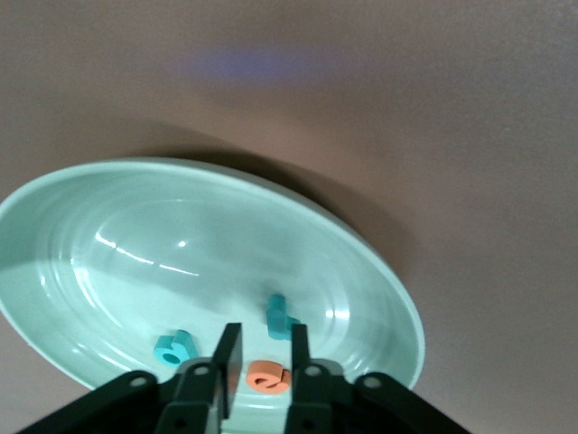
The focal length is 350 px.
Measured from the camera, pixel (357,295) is 6.0in away.
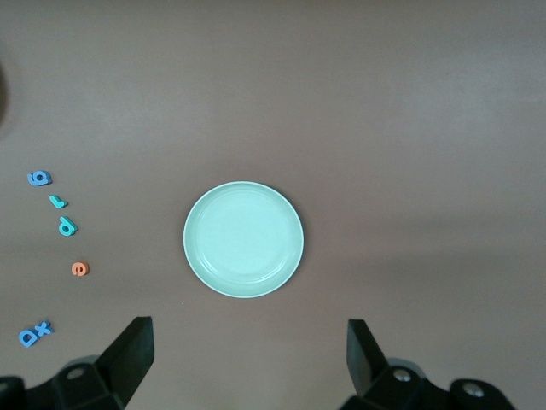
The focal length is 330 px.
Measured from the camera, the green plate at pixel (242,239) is 22.2in away.
